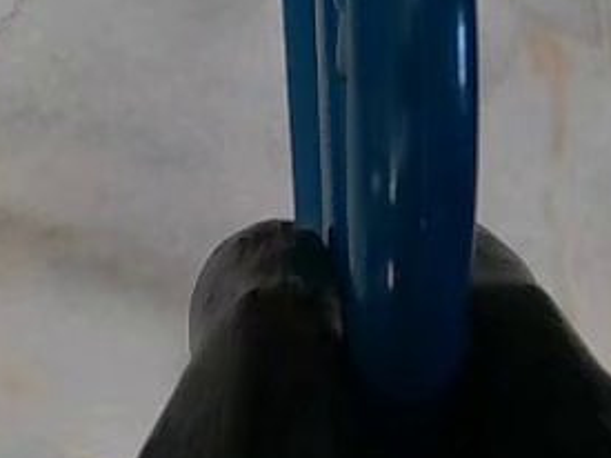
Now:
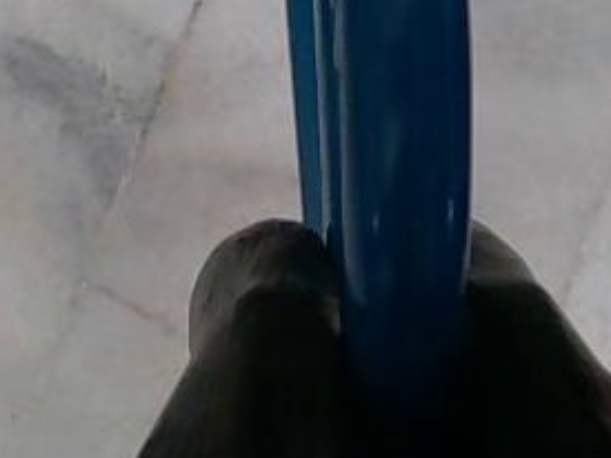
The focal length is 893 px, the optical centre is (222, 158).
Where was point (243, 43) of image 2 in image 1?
[26, 89]
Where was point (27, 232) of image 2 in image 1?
out of view
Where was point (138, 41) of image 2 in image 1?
out of view
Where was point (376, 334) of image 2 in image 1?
on the gripper
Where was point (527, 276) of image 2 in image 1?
on the gripper
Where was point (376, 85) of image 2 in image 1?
on the gripper
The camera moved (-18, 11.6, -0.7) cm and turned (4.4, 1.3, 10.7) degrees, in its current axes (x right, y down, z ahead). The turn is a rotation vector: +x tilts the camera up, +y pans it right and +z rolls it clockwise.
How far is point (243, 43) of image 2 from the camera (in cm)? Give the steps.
Same point in image 1: (26, 89)
Lens distortion: small
With the camera's turn undone = (26, 89) rotated by (-4.4, -1.3, -10.7) degrees = (2, 197)
Parallax in x = 2 - 243 = -241 px
Pixels from centre = 2 - 222 = -220 px
Depth = (focal length · move right - pixels from centre · move ahead) / parallax = (893 · (-18) - (-220) · (-0.7)) / (-241) = (-16074 - 154) / (-241) = -16228 / (-241) = 67.3 cm
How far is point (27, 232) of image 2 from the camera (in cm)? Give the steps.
Same point in image 1: out of view, so can't triangulate
Estimated depth ≈ 67.8 cm
